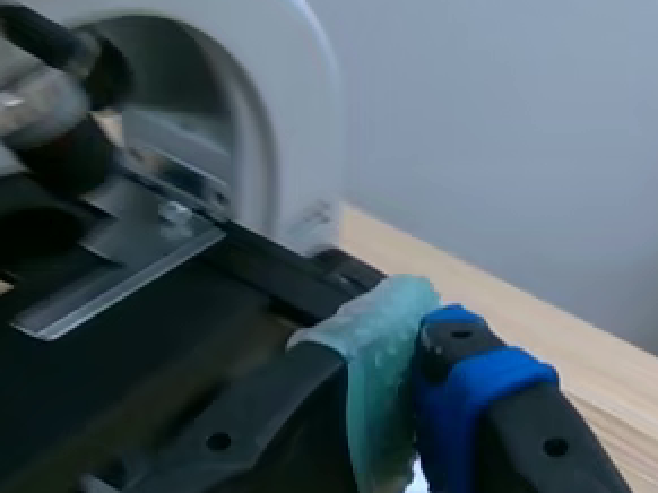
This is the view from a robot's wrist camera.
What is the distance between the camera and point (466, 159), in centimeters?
129.4
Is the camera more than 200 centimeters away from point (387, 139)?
No.
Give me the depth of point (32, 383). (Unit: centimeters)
22.8
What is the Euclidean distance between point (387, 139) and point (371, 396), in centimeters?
117.6
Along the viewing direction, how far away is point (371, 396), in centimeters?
11.0
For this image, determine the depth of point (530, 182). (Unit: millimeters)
1322
